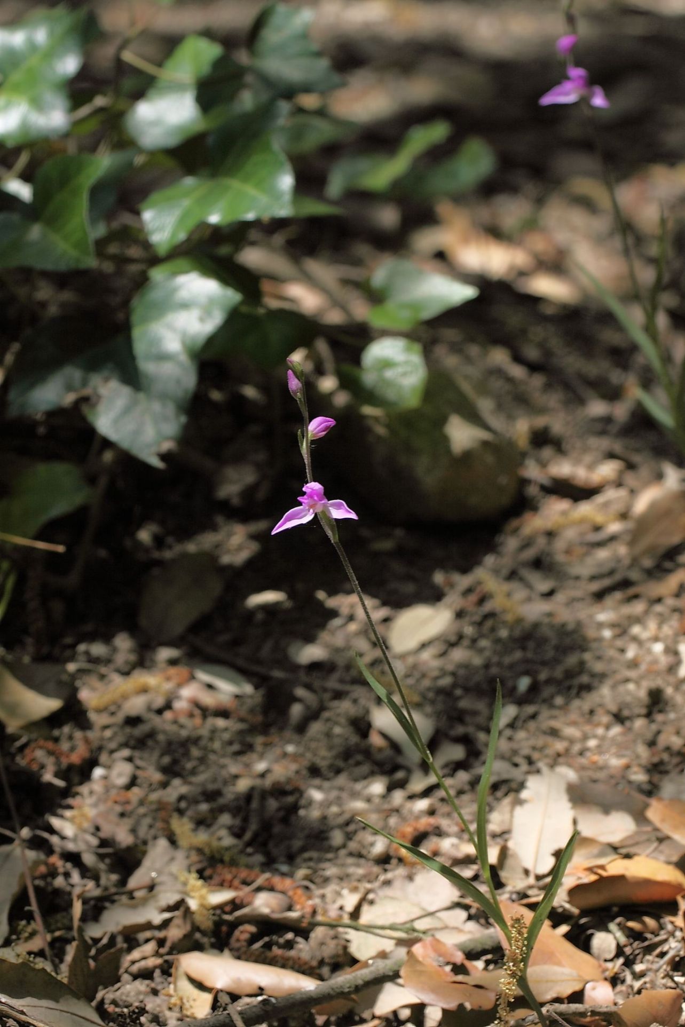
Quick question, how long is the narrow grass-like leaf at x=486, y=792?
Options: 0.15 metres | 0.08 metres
0.08 metres
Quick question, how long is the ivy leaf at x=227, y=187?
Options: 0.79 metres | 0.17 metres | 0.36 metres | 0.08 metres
0.08 metres
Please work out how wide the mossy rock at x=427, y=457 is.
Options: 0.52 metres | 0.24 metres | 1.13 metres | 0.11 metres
0.11 metres
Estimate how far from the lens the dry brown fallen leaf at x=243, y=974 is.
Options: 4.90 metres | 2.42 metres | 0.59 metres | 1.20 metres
0.59 metres
